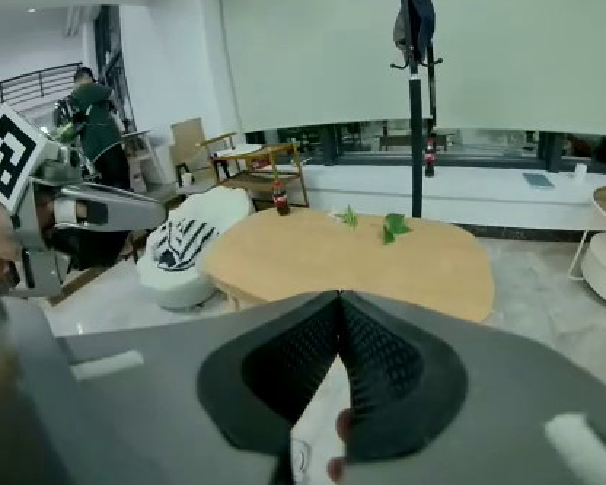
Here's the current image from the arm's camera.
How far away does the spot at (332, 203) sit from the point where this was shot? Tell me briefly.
63.5 inches from the camera.
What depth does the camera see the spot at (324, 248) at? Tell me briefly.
That's 29.0 inches.
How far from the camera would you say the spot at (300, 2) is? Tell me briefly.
I'd estimate 37.8 inches.
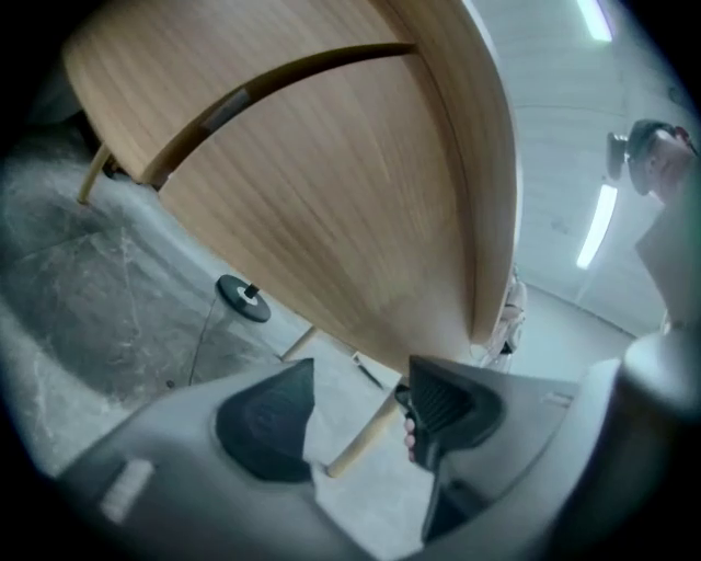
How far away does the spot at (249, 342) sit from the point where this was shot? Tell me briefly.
17.8 inches from the camera.
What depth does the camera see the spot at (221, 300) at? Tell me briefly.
That's 19.3 inches.
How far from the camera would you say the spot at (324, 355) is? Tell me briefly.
I'd estimate 35.4 inches.
